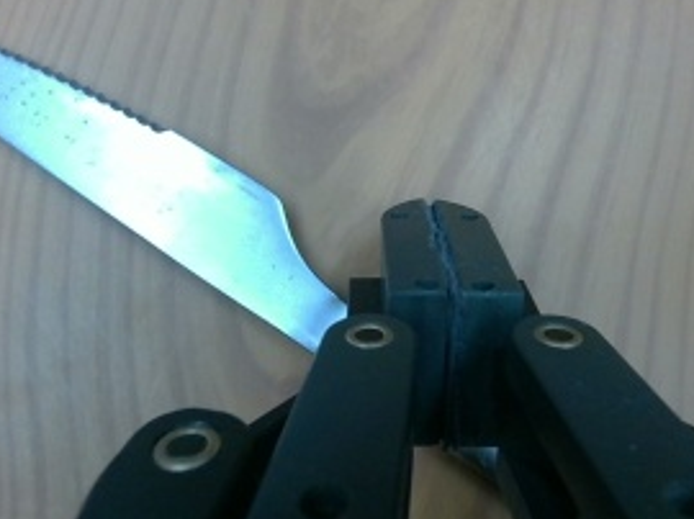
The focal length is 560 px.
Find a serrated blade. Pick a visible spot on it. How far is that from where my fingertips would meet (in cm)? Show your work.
Where the fingertips would meet: at (415, 248), depth ≈ 10.8 cm
Serrated blade: at (114, 178), depth ≈ 11.1 cm
Forward = object depth - fingertip depth = 11.1 - 10.8 = 0.3 cm
Right of the fingertips ≈ -6.0 cm
Down from the fingertips ≈ -1.4 cm
Total distance = √(forward² + right² + down²) = √(0.3² + (-6.0)² + (-1.4)²) = 6.2 cm
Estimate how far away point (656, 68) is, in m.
0.121
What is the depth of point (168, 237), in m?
0.111
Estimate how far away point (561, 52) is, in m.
0.121
